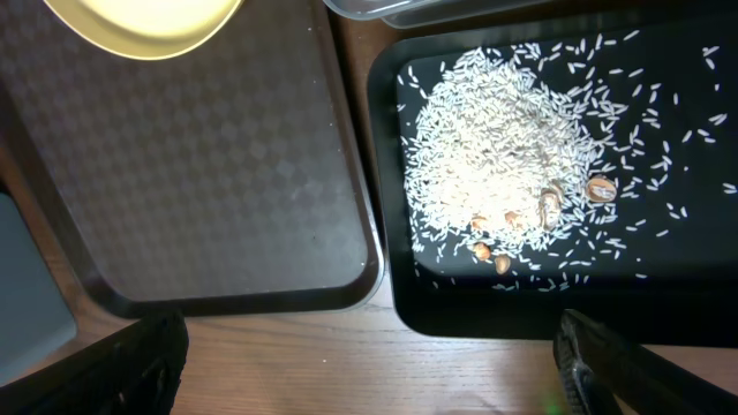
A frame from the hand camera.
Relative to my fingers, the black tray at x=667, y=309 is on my right.
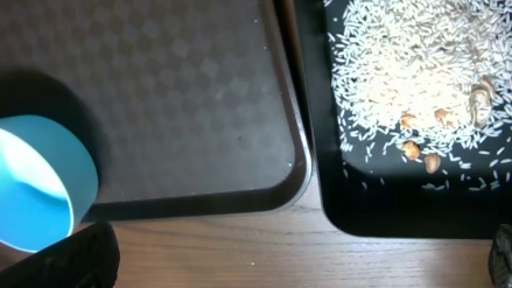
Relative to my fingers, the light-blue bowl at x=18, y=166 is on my left.
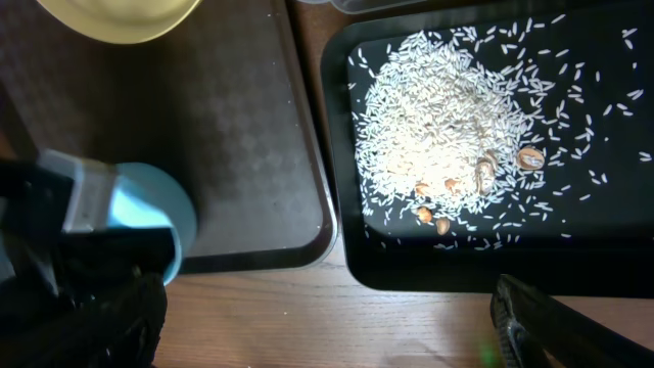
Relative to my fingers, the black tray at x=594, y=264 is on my right.
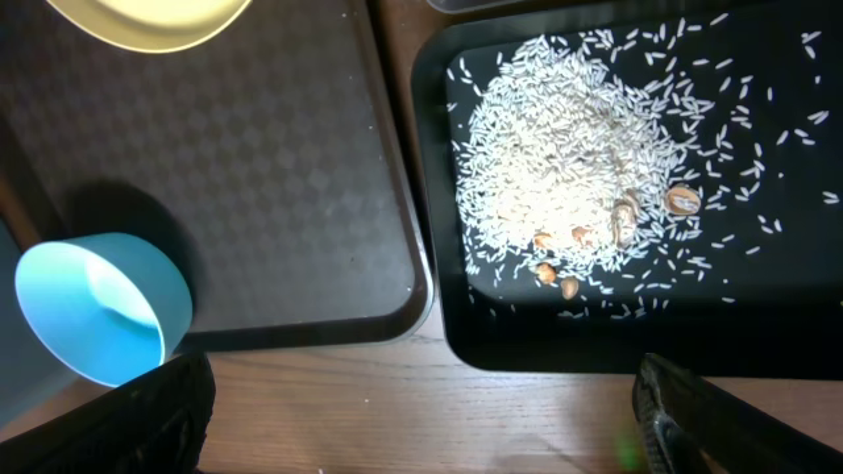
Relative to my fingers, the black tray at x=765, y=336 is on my right.
